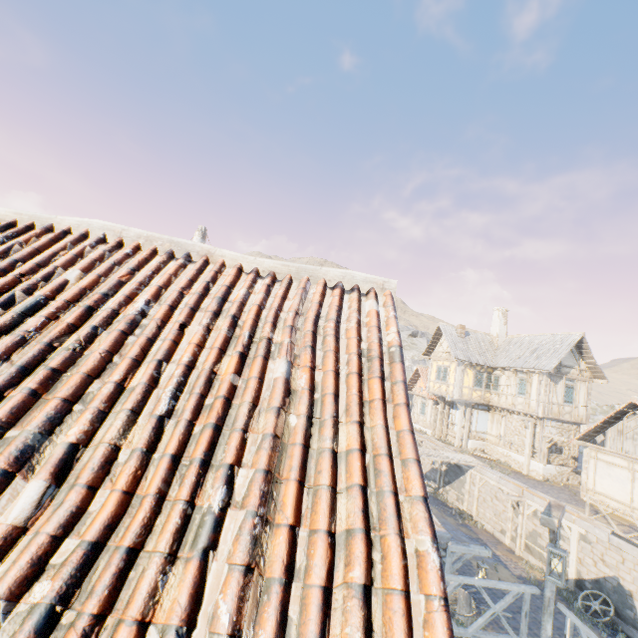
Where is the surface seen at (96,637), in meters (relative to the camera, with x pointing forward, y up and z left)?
(1.22, -1.22, 0.85)

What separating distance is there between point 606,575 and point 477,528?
678cm

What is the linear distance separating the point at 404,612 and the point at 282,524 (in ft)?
2.11

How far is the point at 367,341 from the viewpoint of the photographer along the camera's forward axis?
2.88 meters

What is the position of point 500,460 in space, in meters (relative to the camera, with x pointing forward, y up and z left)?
(23.84, -10.54, -13.60)

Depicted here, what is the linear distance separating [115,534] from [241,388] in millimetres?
1009

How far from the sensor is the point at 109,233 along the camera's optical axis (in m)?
3.46

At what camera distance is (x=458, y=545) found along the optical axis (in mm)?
10883

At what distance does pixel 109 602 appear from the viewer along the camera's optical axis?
4.23 ft

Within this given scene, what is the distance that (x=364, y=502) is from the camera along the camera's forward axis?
5.71ft

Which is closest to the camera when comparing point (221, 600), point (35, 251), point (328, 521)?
point (221, 600)

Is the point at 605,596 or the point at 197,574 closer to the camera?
the point at 197,574

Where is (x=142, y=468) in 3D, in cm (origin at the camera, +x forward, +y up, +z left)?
(171, -80, 95)

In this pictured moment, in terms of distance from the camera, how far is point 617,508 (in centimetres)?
1363

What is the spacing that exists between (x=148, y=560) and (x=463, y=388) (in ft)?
88.6

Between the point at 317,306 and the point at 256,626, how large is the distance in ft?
7.47

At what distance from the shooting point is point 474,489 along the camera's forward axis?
21.2m

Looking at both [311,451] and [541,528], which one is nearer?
[311,451]

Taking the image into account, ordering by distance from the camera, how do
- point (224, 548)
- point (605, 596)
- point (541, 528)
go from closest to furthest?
point (224, 548), point (605, 596), point (541, 528)

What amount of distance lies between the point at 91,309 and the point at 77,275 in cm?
54

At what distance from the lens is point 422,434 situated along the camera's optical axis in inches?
1155

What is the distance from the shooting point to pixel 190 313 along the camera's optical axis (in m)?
2.73

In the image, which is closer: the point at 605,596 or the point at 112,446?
the point at 112,446
